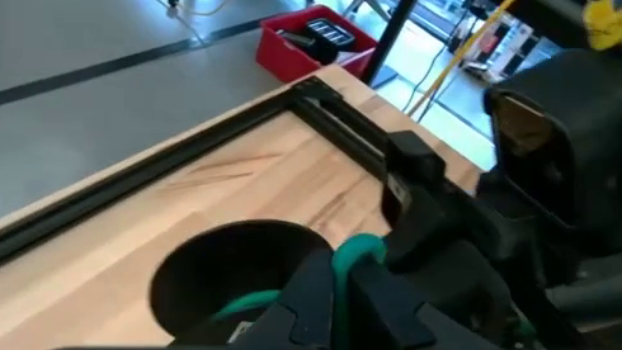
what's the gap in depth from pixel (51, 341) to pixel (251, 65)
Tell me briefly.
1.84 m farther.
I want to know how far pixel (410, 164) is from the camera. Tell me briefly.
Maybe 0.21 m.
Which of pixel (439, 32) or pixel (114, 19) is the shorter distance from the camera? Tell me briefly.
Pixel (114, 19) is closest.
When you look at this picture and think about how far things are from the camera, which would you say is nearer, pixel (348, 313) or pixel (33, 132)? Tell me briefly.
I'd say pixel (348, 313).
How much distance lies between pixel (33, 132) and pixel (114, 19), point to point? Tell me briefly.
0.89 m or so.
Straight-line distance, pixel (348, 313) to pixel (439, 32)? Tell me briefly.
About 3.35 m apart.
